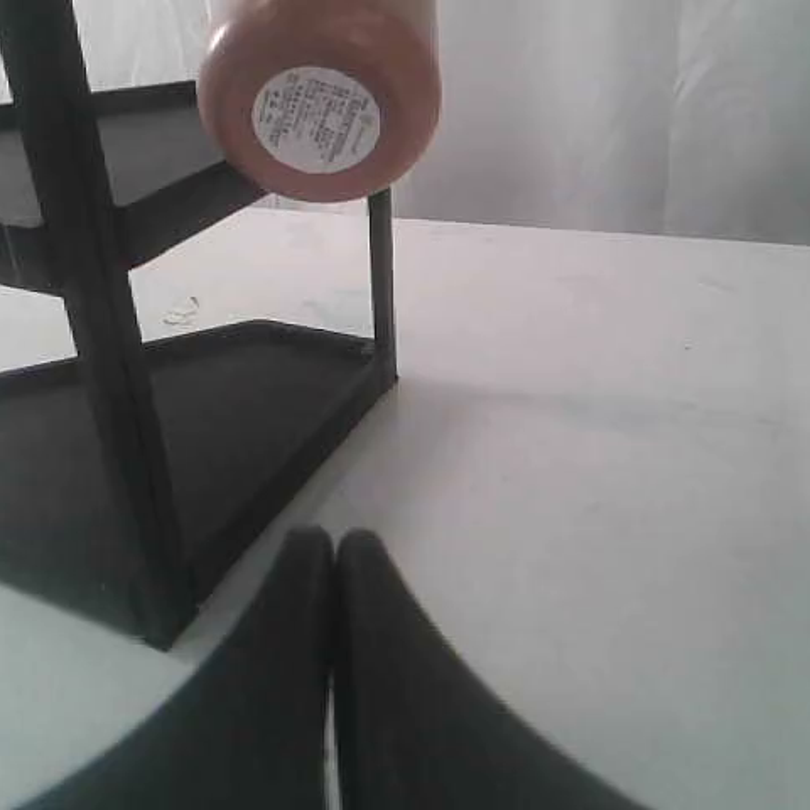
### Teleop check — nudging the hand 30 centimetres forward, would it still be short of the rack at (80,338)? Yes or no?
no

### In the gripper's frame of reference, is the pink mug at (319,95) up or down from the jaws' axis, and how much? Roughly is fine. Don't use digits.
six centimetres up

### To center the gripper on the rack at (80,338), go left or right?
left

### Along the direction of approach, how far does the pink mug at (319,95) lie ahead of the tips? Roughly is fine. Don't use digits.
nineteen centimetres

